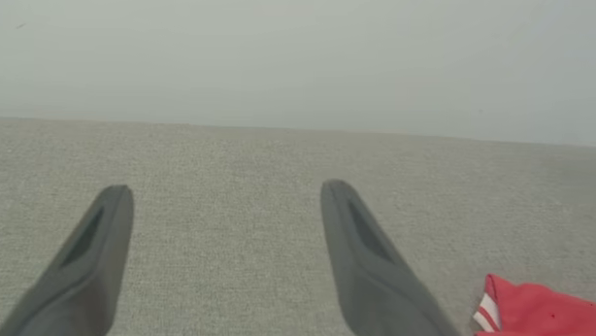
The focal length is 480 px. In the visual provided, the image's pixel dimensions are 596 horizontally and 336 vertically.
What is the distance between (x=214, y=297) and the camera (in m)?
0.267

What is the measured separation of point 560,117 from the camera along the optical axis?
2.444 ft

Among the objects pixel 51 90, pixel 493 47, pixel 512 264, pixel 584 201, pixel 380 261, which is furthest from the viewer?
pixel 493 47

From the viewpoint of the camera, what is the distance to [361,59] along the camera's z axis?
639mm

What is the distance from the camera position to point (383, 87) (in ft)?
2.180

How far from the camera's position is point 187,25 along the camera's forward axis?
0.577 m

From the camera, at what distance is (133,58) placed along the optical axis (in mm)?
588

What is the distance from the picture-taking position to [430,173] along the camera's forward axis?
43.4 centimetres

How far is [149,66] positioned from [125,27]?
0.056 meters

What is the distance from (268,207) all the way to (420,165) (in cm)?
16.8

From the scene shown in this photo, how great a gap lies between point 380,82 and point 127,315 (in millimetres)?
499

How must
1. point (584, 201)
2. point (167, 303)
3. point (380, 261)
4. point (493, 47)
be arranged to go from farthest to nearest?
point (493, 47), point (584, 201), point (167, 303), point (380, 261)

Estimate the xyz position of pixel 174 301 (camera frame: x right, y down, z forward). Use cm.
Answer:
(-6.9, 7.4, 26.0)

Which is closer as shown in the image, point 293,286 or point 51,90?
point 293,286

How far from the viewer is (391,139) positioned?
0.500 metres

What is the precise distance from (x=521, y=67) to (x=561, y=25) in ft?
0.231

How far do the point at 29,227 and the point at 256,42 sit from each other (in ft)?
1.272

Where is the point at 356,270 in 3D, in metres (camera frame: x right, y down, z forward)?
(0.010, 0.018, 0.083)

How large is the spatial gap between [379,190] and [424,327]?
1.064 ft

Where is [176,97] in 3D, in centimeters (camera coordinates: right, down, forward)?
(-16.3, -9.5, 62.4)

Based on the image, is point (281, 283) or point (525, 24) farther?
point (525, 24)

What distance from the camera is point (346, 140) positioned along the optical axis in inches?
19.03

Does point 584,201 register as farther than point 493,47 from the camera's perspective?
No
